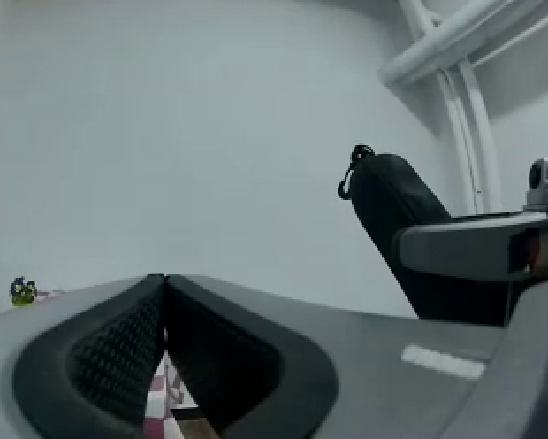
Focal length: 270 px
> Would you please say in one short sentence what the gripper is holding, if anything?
The gripper does not appear to be holding anything.
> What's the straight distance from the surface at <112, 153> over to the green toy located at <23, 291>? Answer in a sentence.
It comes to 77.3 centimetres.
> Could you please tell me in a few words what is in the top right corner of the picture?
White pipes
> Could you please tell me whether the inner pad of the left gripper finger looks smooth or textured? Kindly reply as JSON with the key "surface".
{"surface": "textured"}
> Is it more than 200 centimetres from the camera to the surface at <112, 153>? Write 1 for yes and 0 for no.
0
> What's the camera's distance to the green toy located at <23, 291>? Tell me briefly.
63.7 centimetres, roughly.
